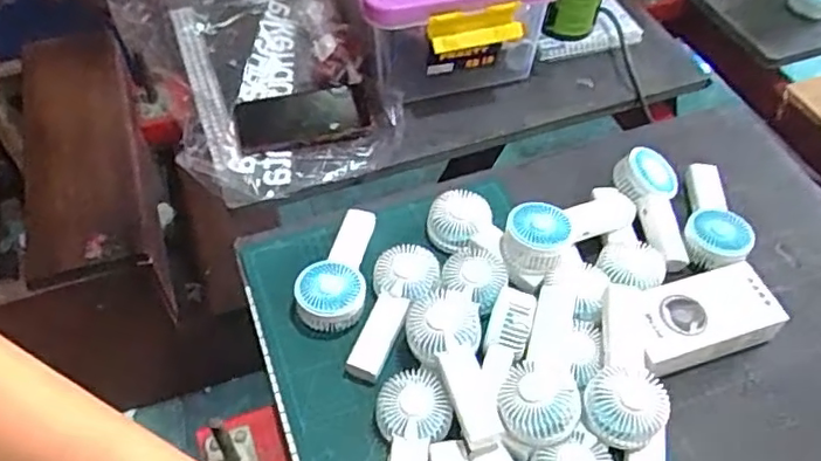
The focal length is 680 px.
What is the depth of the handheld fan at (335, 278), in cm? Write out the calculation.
Edge pixels: (350, 208), (334, 333)
Actual size ≈ 12.5 cm
Apparent size = √((350 − 334)² + (333 − 208)²) = 126 px
Depth = focal length × actual size ÷ apparent size = 680 × 12.5 ÷ 126 = 67.5 cm
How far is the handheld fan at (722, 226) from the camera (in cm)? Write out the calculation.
Edge pixels: (697, 163), (728, 265)
Actual size ≈ 11.2 cm
Apparent size = √((728 − 697)² + (265 − 163)²) = 107 px
Depth = focal length × actual size ÷ apparent size = 680 × 11.2 ÷ 107 = 71.2 cm
